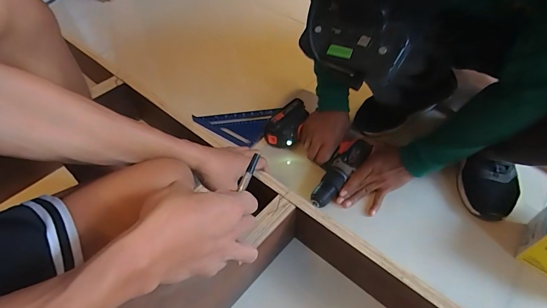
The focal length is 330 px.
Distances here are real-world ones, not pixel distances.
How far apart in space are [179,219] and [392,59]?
228 mm

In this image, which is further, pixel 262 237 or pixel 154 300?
pixel 262 237

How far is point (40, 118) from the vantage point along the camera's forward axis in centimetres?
32.8

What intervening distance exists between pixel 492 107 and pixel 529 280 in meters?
0.320

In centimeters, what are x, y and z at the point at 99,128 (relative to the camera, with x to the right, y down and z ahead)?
(-19.5, -2.8, 37.1)

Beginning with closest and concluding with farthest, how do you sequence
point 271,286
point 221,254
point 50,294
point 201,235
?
point 50,294 < point 201,235 < point 221,254 < point 271,286

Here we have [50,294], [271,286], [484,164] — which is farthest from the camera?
[484,164]

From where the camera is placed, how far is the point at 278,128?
73.2 centimetres

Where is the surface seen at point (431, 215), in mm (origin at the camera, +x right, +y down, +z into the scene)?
(315, 123, 662)

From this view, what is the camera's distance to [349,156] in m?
0.687

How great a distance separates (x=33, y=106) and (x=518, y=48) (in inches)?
22.45

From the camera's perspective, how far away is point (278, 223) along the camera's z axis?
536mm

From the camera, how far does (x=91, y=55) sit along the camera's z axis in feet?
2.705

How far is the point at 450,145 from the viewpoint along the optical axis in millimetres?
608

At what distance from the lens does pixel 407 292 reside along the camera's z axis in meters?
0.475

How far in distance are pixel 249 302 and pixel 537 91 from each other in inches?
21.09

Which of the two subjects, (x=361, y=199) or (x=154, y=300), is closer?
(x=154, y=300)

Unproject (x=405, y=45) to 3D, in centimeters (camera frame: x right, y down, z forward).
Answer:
(11.5, -9.4, 28.9)

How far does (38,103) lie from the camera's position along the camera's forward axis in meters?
0.327

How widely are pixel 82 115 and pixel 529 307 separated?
734 mm

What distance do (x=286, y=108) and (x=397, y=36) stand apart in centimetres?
46.9

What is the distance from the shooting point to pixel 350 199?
26.68 inches

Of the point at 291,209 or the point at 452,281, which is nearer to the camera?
the point at 291,209
